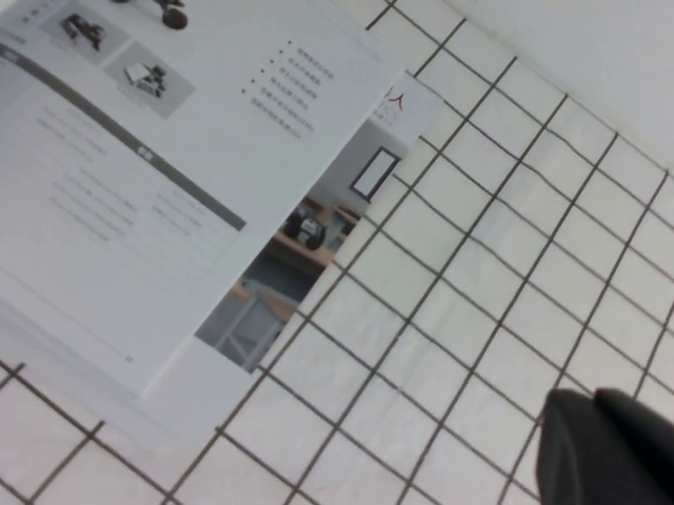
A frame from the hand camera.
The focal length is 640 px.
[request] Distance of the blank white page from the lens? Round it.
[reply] no blank white page visible
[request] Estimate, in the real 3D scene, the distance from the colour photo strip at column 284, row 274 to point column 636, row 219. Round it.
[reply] 26 cm
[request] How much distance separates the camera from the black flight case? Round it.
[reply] no black flight case in view
